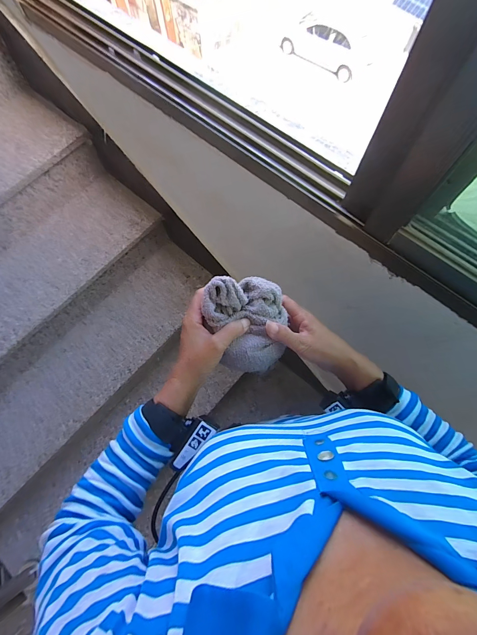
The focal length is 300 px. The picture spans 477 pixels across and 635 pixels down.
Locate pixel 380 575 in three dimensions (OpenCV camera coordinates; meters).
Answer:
(0.072, 0.132, 0.154)

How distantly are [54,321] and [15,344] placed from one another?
0.135m

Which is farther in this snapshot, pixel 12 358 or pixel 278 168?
pixel 12 358

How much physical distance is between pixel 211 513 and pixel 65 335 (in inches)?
39.39

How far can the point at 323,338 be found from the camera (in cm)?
39.1

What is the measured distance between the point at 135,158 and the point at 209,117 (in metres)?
0.343

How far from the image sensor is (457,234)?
42.2 centimetres

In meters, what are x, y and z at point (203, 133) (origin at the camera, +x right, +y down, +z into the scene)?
(-0.065, -0.346, 0.567)

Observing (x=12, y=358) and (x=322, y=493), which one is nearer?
(x=322, y=493)

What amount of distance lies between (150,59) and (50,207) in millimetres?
596

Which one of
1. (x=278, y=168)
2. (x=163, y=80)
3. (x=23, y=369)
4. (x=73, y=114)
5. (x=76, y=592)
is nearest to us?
(x=76, y=592)

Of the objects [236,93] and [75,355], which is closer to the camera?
[236,93]

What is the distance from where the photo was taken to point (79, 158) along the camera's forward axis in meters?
0.953

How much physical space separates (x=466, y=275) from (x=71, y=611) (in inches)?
20.98

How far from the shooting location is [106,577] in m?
0.227

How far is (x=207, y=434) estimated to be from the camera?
374mm

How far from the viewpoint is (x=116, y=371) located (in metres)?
1.014

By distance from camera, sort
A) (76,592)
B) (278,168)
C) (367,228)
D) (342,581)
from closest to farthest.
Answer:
(342,581), (76,592), (367,228), (278,168)

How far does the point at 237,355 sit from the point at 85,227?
86.2 cm

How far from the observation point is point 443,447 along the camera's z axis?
13.85 inches

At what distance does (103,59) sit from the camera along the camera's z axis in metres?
0.614

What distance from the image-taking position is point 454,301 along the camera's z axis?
1.462 ft

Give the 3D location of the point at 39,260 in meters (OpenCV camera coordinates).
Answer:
(-0.629, -0.181, 0.957)
